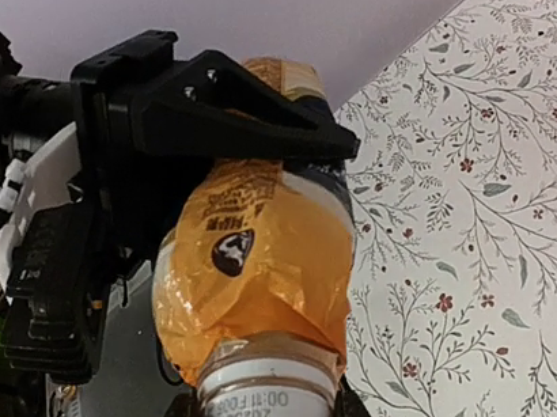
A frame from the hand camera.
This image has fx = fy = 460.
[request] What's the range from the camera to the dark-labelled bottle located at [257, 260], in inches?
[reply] Around 4.2 in
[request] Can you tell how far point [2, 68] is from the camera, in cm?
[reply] Around 17.8 cm
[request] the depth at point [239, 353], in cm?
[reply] Around 9.4 cm
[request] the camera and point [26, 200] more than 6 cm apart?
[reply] Yes
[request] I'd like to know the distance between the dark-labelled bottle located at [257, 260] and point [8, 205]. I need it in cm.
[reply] Around 7.9 cm
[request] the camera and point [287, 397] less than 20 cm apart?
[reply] Yes
